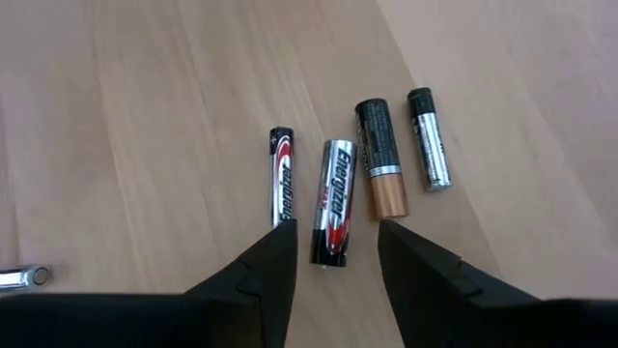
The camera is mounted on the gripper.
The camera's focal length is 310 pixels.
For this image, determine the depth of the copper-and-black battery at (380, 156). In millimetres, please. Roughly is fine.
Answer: 121
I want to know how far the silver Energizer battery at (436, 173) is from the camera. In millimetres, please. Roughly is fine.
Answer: 122
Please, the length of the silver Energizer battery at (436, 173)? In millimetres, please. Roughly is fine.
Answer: 42
